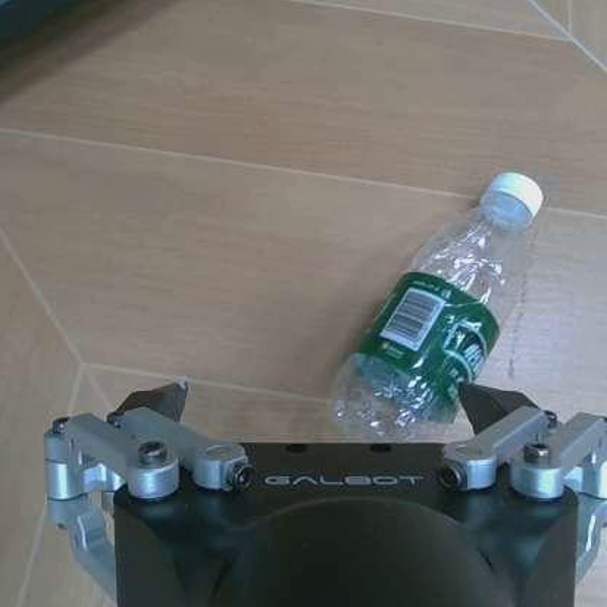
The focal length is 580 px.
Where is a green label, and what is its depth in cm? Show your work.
Pixel: (435, 331)
Edges: (382, 310), (480, 370)
Size in pixels = √((480 − 382)² + (370 − 310)²) = 115 px
Physical size ≈ 5.6 cm
Distance from the camera = focal length × physical size ÷ size in pixels = 580 × 5.6 ÷ 115 = 28.2 cm
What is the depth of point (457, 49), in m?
0.41
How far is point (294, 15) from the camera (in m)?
0.41
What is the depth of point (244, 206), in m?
0.36
